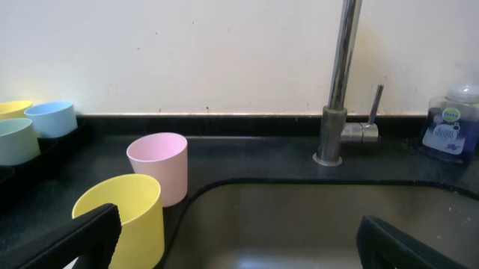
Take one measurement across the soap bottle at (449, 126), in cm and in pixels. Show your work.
Physical size ≈ 12.2 cm
Endpoints: (449, 91), (449, 161)
Size in the image = 161 - 91 = 70 px
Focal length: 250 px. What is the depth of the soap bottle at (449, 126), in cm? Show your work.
Depth = focal length · physical size / size in the image = 250 · 12.2 / 70 = 43.6 cm
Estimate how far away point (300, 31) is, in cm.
44.5
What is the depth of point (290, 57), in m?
0.47
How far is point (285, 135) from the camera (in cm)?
51.1
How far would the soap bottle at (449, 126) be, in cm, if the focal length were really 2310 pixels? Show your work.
Depth = focal length · physical size / size in the image = 2310 · 12.2 / 70 = 402.6 cm
